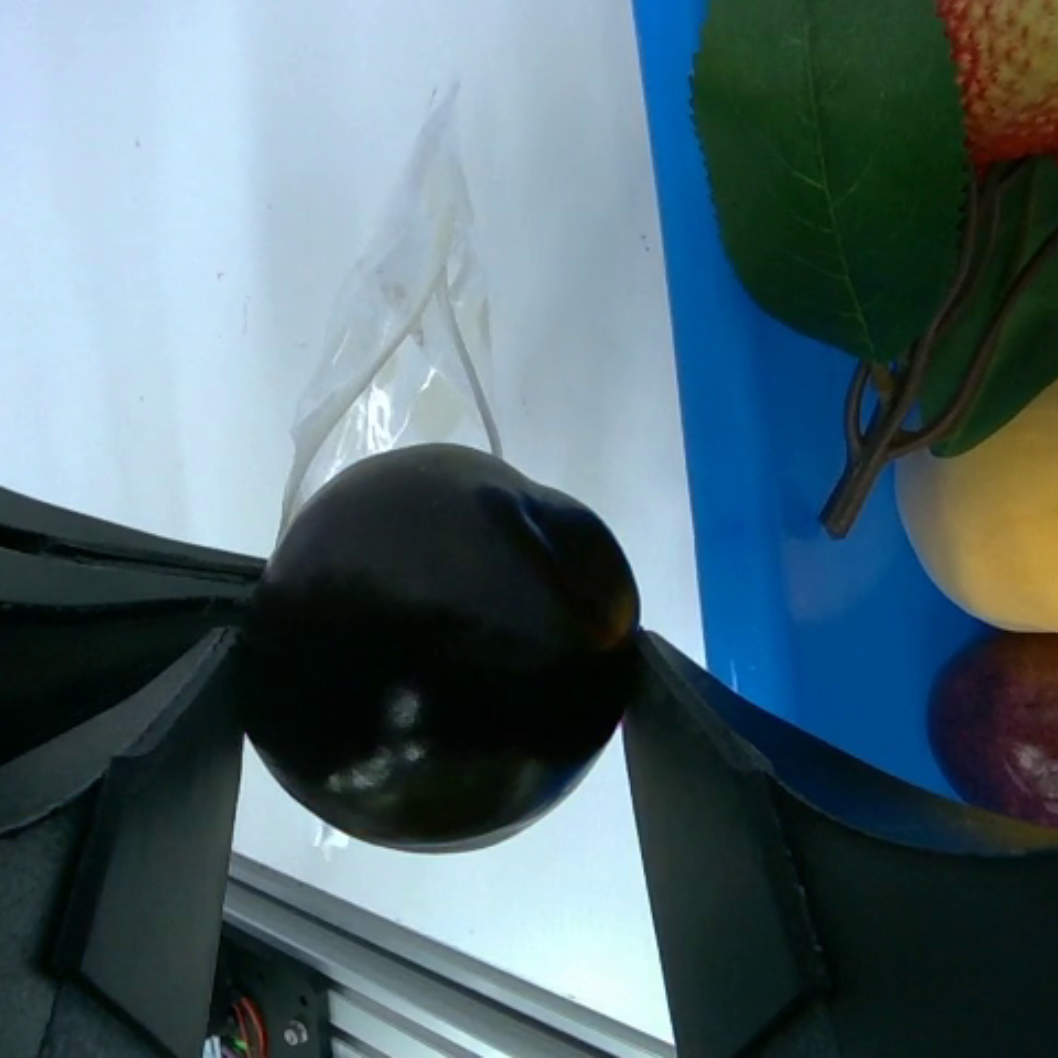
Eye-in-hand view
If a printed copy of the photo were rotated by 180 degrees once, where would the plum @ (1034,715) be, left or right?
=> Left
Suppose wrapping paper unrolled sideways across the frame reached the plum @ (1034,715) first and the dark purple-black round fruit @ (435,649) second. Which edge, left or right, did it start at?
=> Right
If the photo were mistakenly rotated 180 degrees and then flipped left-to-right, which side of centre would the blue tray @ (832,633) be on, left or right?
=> Right
